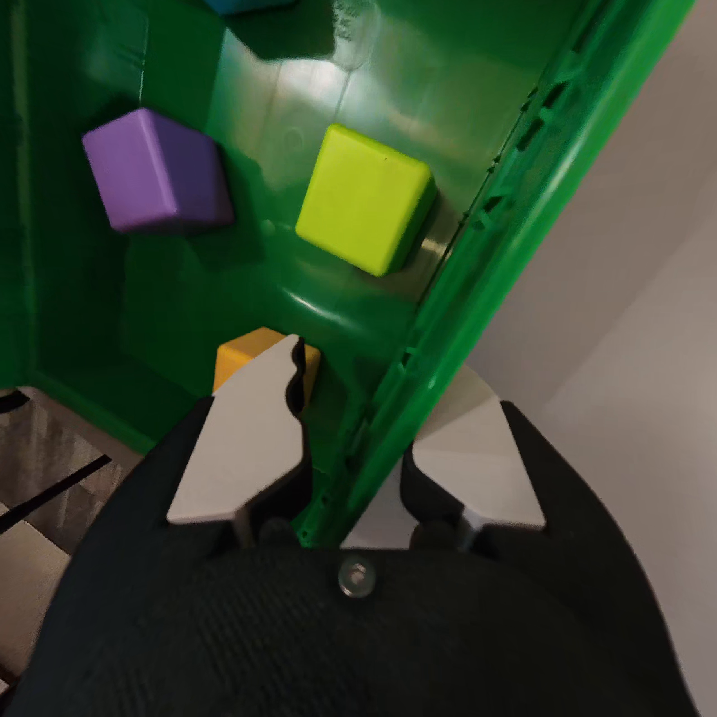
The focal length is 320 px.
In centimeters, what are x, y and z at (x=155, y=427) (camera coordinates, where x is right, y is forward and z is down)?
(-12.4, 19.3, 4.2)

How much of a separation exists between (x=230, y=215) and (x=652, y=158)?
0.622ft

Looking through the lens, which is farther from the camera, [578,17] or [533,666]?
[578,17]

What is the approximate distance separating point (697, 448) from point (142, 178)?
0.933 ft

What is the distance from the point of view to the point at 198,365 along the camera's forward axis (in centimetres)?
21.5

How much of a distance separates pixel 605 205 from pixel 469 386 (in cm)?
10.5

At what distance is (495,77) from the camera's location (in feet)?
0.405

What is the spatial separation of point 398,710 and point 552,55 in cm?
18.5

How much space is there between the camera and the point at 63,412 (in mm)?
281

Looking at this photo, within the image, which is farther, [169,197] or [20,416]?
[20,416]

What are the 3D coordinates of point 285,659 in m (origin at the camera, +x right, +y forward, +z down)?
(-0.010, 0.042, 0.040)

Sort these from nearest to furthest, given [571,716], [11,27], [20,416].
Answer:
[571,716]
[11,27]
[20,416]

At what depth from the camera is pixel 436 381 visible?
7.4 centimetres

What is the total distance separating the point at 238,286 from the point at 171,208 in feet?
0.181

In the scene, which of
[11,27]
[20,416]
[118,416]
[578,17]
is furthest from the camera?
[20,416]

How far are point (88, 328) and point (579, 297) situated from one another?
283 millimetres

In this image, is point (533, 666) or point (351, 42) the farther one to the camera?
point (351, 42)

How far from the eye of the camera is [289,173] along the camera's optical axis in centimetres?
15.9

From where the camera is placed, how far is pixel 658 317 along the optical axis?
0.457 feet

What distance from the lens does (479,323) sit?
0.069 meters

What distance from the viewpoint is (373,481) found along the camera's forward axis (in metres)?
0.091

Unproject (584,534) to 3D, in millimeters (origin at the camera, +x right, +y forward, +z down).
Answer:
(43, 61, 34)

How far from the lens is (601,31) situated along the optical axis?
7.0 centimetres
